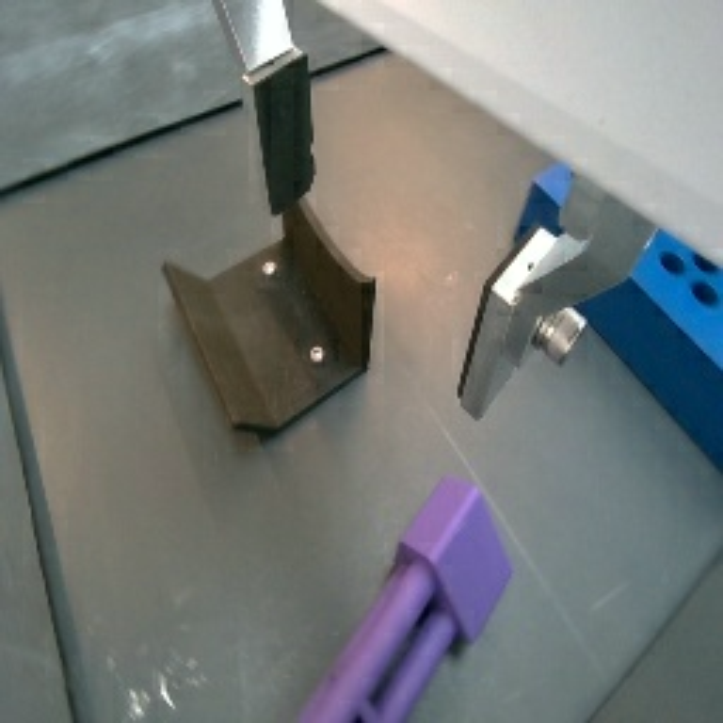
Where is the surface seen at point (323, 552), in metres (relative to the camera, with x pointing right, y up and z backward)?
(-0.018, -0.088, -0.272)

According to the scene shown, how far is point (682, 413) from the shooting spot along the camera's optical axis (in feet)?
1.040

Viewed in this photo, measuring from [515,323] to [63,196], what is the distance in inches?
17.04

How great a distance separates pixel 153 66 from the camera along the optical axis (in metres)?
0.433

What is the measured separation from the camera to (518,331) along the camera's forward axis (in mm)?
116

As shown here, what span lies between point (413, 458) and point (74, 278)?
0.963ft

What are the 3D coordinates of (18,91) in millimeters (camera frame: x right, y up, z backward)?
(-301, 182, -393)

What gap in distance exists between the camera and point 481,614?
237mm

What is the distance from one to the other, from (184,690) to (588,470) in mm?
274

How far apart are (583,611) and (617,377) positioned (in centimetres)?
14.5

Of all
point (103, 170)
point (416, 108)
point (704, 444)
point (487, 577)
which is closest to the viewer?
point (487, 577)

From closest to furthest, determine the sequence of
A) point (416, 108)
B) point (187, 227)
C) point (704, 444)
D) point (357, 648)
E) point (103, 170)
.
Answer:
point (357, 648) → point (704, 444) → point (187, 227) → point (103, 170) → point (416, 108)

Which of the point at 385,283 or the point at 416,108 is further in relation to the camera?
the point at 416,108

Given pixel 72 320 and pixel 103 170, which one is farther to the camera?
pixel 103 170

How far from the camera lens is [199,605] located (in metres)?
0.255

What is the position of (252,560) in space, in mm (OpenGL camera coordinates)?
(-61, -91, -267)

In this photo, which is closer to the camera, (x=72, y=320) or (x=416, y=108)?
(x=72, y=320)

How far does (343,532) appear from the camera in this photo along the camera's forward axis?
0.912 feet

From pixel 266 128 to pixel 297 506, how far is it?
0.186 meters

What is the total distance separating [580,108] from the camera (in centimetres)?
6.4

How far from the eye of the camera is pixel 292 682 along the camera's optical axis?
0.240 meters

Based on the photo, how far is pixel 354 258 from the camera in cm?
38.2

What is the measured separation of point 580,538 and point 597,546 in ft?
0.035
